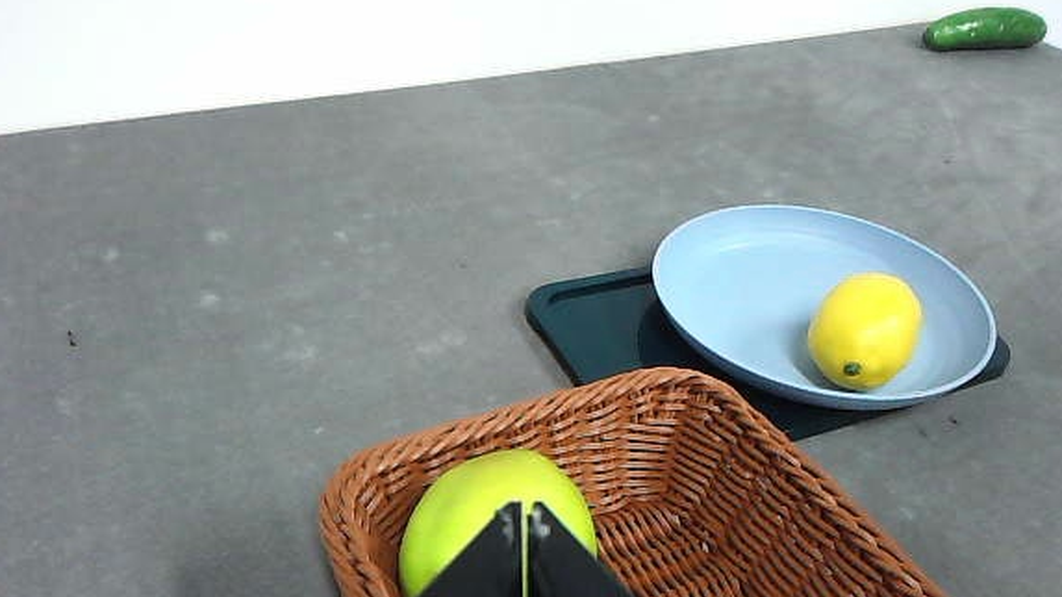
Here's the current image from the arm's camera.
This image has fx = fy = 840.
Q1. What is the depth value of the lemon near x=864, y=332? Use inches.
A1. 18 inches

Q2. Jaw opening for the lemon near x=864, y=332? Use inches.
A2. 3 inches

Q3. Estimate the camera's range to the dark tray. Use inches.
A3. 21 inches

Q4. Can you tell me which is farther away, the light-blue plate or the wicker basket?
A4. the light-blue plate

